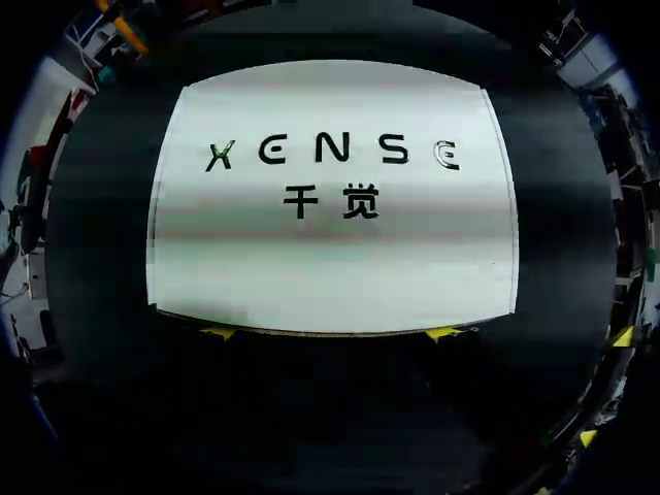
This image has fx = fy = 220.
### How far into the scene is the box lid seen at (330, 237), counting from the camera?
Around 8.1 centimetres.

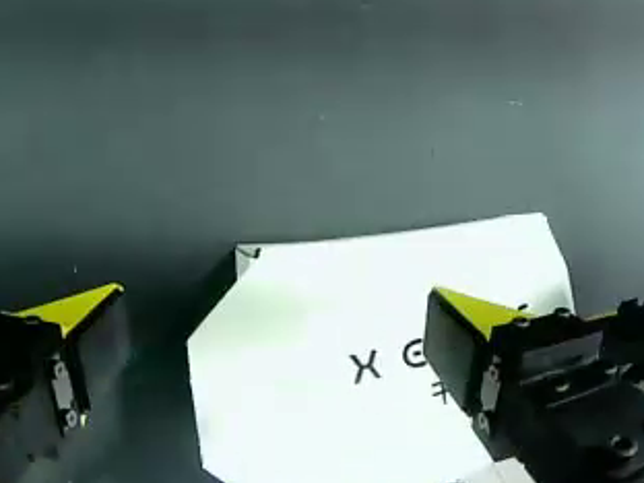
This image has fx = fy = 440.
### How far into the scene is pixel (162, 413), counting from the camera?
Around 23.3 centimetres.

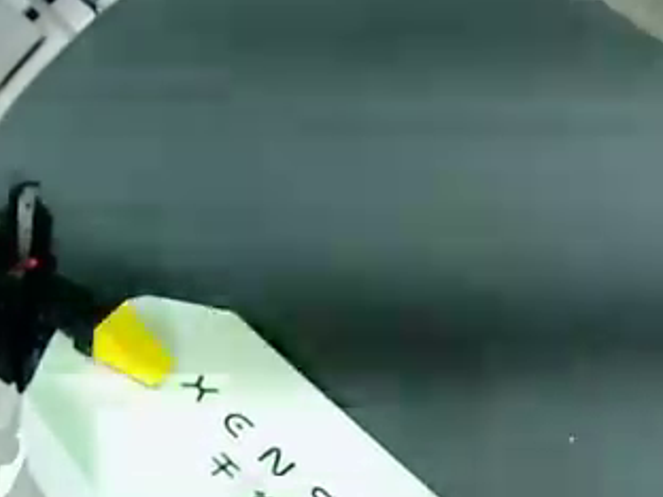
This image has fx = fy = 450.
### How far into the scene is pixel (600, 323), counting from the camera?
Around 26.5 centimetres.

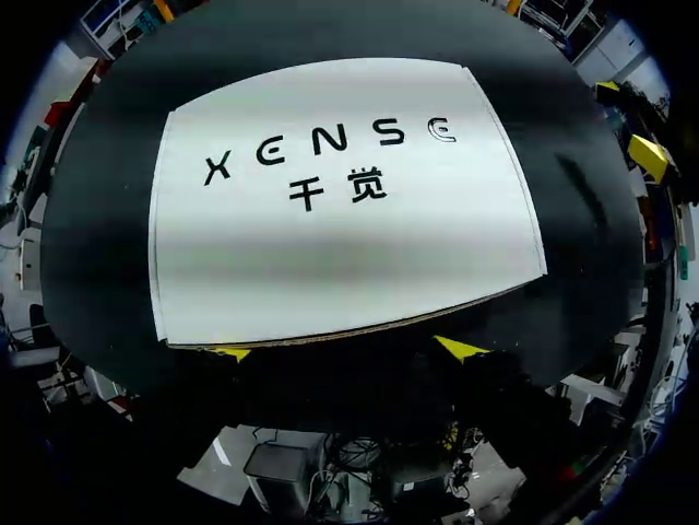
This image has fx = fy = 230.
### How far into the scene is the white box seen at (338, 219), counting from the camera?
Around 8.8 centimetres.

